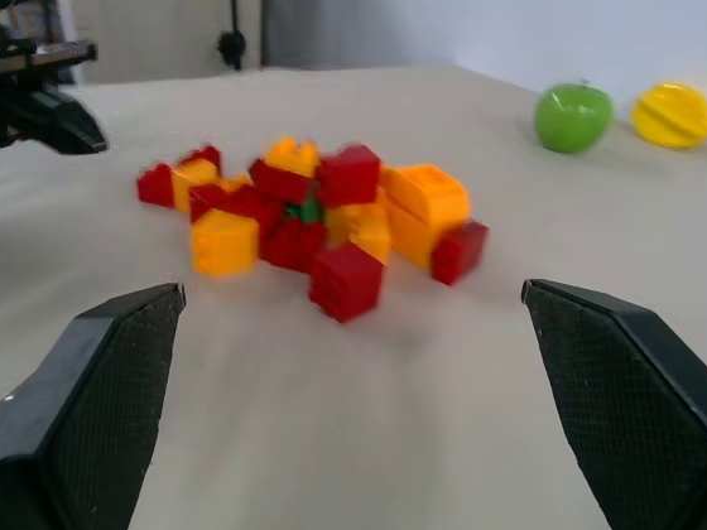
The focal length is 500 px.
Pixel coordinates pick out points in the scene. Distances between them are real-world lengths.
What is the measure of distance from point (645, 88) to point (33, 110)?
67.8 centimetres

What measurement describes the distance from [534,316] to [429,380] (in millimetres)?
149

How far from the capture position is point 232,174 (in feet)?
1.387

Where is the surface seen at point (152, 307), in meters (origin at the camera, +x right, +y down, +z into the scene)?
(-0.035, 0.007, 0.085)

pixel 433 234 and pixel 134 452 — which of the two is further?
pixel 433 234

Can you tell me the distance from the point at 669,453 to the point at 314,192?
27.7cm

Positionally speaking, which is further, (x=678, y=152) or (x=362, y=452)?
(x=678, y=152)

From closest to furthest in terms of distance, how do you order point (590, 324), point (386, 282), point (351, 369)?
point (590, 324), point (351, 369), point (386, 282)

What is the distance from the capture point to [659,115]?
60.5 centimetres

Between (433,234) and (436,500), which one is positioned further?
(433,234)

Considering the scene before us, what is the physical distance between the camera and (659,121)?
1.988 feet

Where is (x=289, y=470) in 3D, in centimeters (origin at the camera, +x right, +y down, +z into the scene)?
(-2.5, 8.1, 19.5)

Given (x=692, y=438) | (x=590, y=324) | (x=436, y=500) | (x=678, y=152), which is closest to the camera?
(x=692, y=438)

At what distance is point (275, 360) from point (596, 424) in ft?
0.611

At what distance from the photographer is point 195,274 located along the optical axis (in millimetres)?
300

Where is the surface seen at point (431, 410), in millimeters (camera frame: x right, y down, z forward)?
(35, 66, 228)

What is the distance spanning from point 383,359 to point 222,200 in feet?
0.478

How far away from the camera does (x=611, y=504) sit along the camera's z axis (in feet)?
0.246

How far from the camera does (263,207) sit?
307mm

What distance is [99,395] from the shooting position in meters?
0.065

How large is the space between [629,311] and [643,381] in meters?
0.013

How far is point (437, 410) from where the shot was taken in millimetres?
228

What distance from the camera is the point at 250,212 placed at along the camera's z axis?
303 mm
